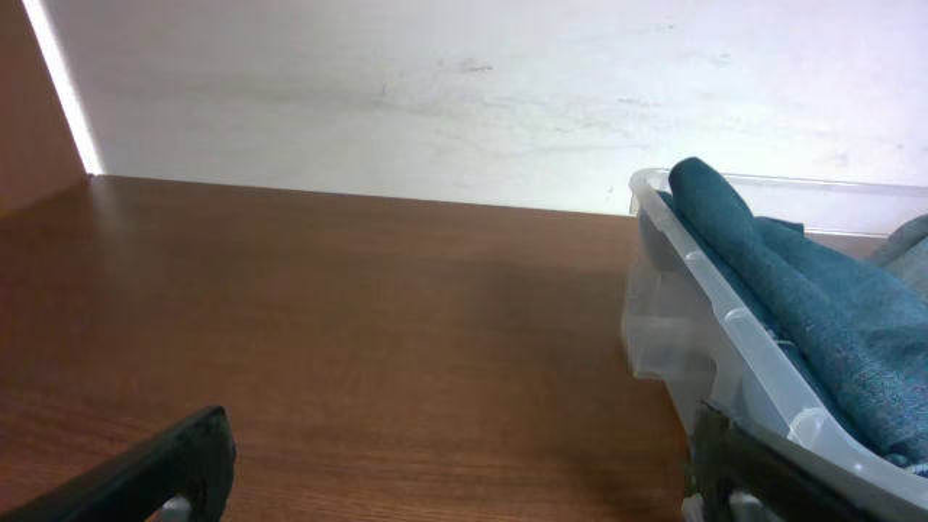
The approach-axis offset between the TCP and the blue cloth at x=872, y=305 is 16.0 cm.
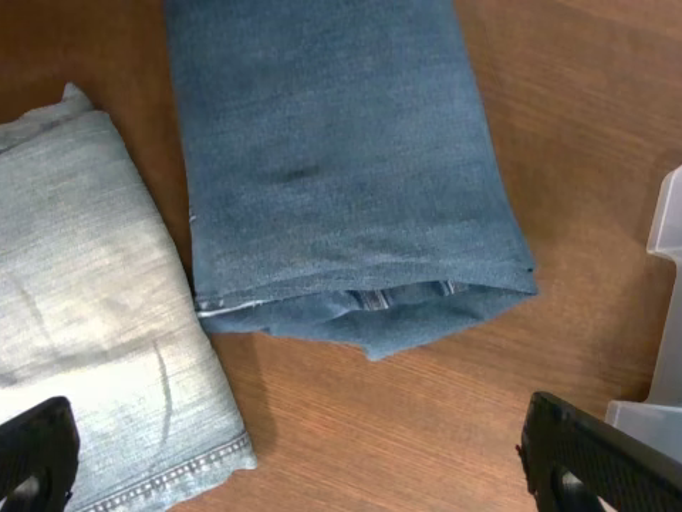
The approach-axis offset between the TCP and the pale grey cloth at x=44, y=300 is 15.5 cm.
